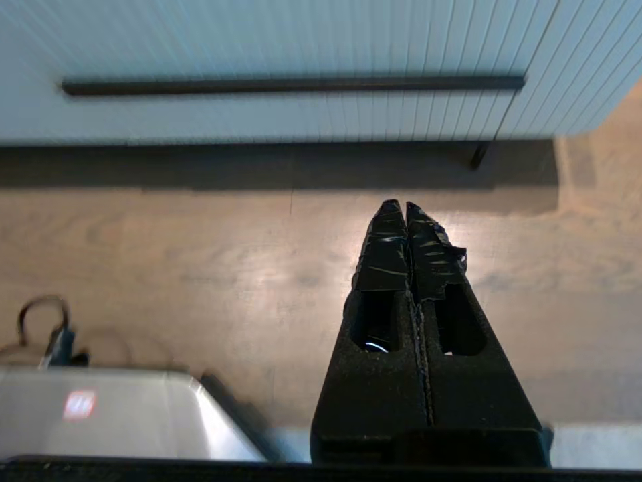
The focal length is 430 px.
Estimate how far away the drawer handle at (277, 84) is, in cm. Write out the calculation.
Physical size ≈ 59.0 cm
Edge pixels: (60, 88), (525, 81)
Apparent size = √((525 - 60)² + (88 - 81)²) = 465 px
Distance = focal length · physical size / apparent size = 430 · 59.0 / 465 = 54.6 cm
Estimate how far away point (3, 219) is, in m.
0.808
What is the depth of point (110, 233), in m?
0.793
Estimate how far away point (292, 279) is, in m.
0.749
